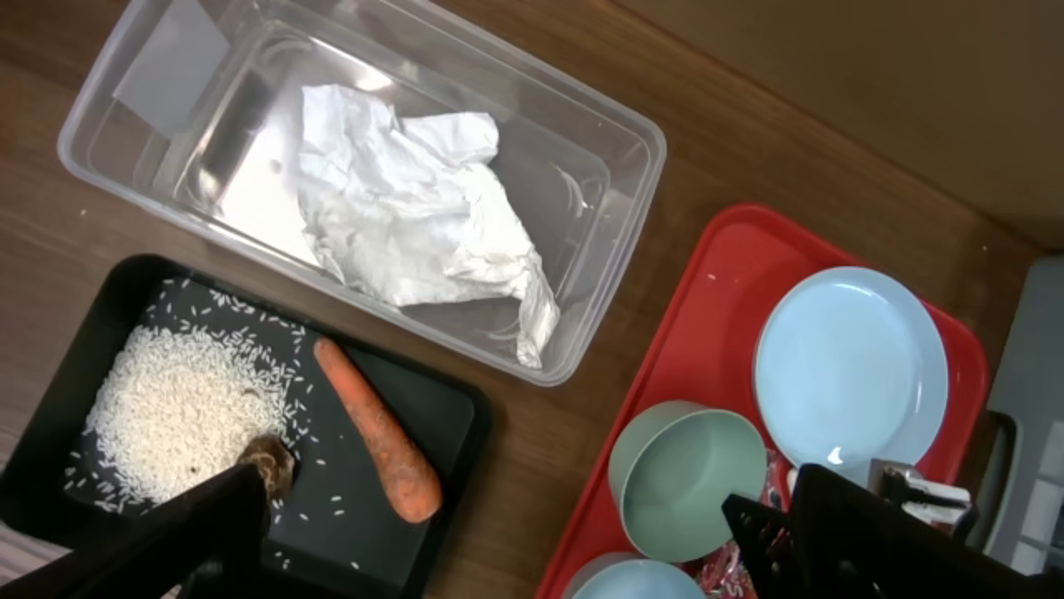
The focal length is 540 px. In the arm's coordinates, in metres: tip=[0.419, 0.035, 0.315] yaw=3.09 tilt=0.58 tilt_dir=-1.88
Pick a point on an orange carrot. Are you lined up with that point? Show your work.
Orange carrot: pixel (404, 471)
Going straight down, the gripper lands at: (459, 389)
Error right in the picture ≈ -0.038 m
Error up in the picture ≈ -0.055 m
Picture right, in the arm's axes = (cos(yaw), sin(yaw)) = (cos(3.09), sin(3.09)) = (-0.999, 0.052)
Picture up, in the arm's axes = (-sin(yaw), cos(yaw)) = (-0.052, -0.999)
Move = error right × picture right + error up × picture up = -0.038 × (-0.999, 0.052) + (-0.055) × (-0.052, -0.999) = (0.041, 0.053) m
New position = tip + move = (0.419, 0.035) + (0.041, 0.053) = (0.460, 0.088) m
Length of the move = √(0.041² + 0.053²) = 0.067 m
Lined up (within 0.02 m)? 0.067 ≥ 0.02, so no
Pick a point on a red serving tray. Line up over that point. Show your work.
Red serving tray: pixel (758, 252)
Going straight down, the gripper lands at: (459, 389)
Error right in the picture ≈ 0.253 m
Error up in the picture ≈ 0.117 m
Picture right, in the arm's axes = (cos(yaw), sin(yaw)) = (cos(3.09), sin(3.09)) = (-0.999, 0.052)
Picture up, in the arm's axes = (-sin(yaw), cos(yaw)) = (-0.052, -0.999)
Move = error right × picture right + error up × picture up = 0.253 × (-0.999, 0.052) + 0.117 × (-0.052, -0.999) = (-0.259, -0.104) m
New position = tip + move = (0.419, 0.035) + (-0.259, -0.104) = (0.160, -0.069) m
Length of the move = √((-0.259)² + (-0.104)²) = 0.279 m
Lined up already (within 0.02 m)? 0.279 ≥ 0.02, so no
